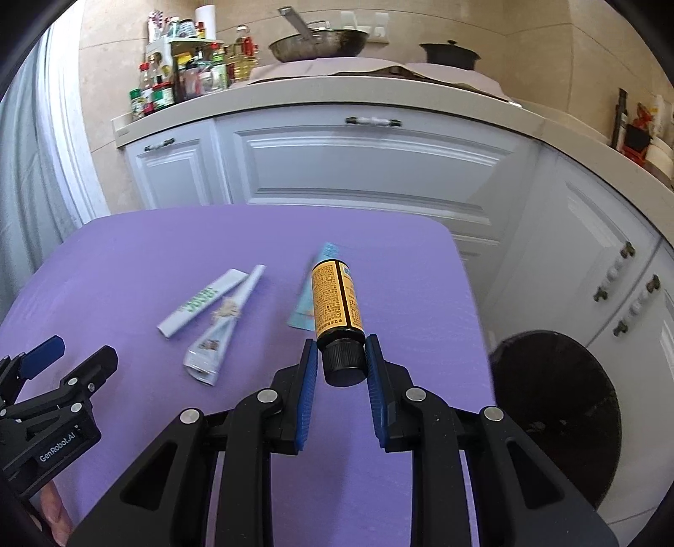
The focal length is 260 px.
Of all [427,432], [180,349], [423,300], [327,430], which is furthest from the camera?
[423,300]

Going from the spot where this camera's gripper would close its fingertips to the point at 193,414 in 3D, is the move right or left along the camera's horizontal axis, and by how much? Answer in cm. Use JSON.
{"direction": "left", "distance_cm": 4.5}

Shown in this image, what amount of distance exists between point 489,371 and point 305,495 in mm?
144

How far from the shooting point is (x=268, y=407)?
6.9cm

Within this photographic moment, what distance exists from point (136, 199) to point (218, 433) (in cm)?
96.2

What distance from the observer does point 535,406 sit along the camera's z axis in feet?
0.911

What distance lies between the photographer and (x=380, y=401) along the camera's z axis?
0.249 ft

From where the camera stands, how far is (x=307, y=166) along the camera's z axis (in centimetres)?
57.0

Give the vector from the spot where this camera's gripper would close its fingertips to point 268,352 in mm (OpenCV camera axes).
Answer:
(-51, 12, 41)

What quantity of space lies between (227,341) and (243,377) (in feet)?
0.111

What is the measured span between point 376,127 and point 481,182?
0.282 meters

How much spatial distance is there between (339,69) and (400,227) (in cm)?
44.7

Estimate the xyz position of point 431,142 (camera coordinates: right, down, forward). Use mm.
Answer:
(201, -311, 485)

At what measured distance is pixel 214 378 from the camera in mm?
149

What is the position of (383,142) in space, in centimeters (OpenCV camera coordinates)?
(9.5, -31.0, 50.6)

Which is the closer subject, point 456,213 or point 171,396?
point 171,396

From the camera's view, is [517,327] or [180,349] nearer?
[180,349]

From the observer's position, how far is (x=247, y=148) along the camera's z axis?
552 mm

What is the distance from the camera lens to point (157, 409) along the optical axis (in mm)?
129

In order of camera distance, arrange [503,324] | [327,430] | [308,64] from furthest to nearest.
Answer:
[503,324], [308,64], [327,430]

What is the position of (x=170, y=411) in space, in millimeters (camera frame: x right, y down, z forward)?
(-114, 87, 130)

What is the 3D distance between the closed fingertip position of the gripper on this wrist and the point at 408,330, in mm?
72

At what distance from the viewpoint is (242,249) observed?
0.258 metres

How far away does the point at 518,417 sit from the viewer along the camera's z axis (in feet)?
0.964

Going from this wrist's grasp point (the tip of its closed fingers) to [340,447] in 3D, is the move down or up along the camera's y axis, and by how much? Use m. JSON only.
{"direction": "down", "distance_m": 0.056}

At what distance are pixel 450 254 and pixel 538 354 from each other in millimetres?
189
